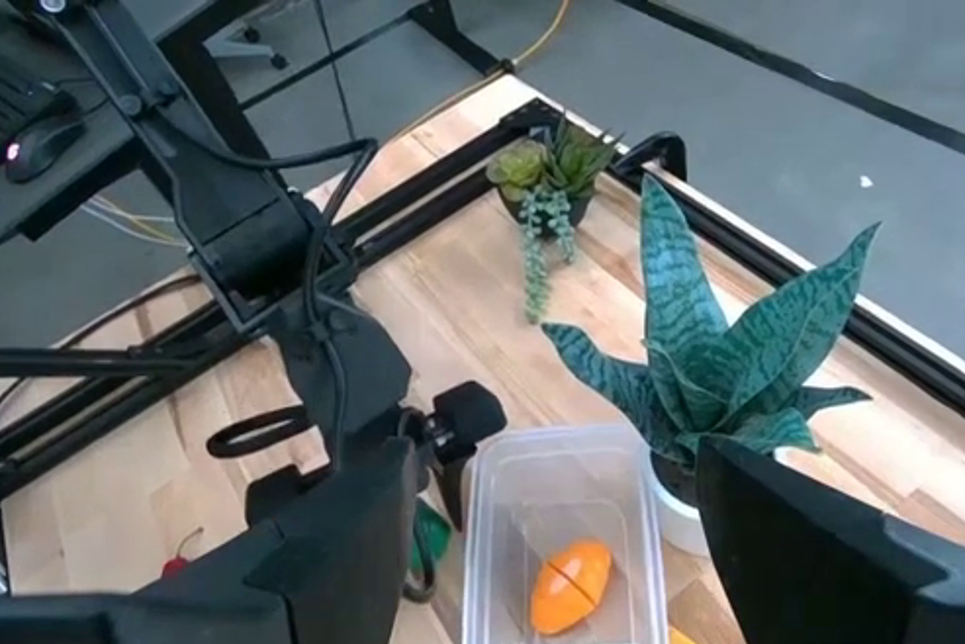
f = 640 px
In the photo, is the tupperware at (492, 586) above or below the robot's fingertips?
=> In the photo, the tupperware at (492, 586) is below the robot's fingertips.
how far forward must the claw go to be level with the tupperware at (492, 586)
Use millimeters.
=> About 260 mm, forward only.
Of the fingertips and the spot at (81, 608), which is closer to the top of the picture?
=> The fingertips are closer to the top edge than the spot at (81, 608).
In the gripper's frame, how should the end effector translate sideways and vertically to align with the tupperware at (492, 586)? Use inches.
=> It's 0.8 in left and 9.9 in down in the gripper's frame.
